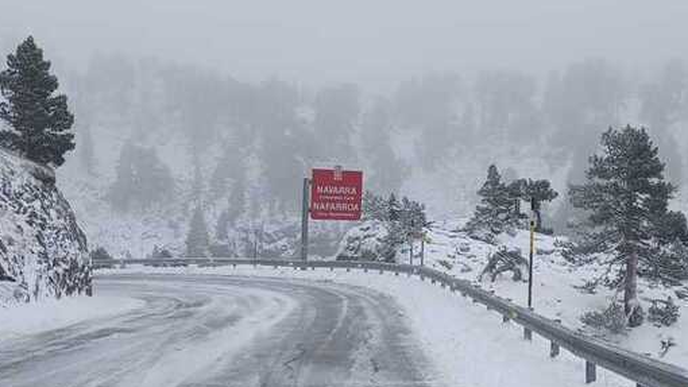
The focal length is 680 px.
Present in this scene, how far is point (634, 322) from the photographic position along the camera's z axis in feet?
116

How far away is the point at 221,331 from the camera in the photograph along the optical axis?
16502 millimetres

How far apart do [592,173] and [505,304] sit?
18.9 meters

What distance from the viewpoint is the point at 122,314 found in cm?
2085

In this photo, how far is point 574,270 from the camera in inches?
1841

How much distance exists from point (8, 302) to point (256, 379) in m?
12.2

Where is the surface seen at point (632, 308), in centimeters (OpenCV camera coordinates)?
(1564, 622, 3541)

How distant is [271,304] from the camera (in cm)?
2442

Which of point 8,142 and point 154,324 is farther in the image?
point 8,142

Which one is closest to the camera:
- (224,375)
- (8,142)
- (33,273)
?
(224,375)

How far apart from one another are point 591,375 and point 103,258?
176 feet

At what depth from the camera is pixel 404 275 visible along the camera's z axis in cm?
4067

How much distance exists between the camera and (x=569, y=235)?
210 ft

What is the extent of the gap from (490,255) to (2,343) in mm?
34907

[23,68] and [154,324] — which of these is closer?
[154,324]

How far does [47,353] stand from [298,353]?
14.7 ft

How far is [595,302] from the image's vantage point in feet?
131

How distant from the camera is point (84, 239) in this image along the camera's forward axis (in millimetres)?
30831

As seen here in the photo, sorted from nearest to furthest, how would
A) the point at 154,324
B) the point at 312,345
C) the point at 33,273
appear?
the point at 312,345
the point at 154,324
the point at 33,273

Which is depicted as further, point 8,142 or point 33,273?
point 8,142

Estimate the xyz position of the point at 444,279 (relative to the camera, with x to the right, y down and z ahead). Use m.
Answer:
(4.37, 3.69, 28.90)

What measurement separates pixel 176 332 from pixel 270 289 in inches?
642

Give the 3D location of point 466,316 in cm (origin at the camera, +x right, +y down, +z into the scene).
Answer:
(370, 367, 2014)
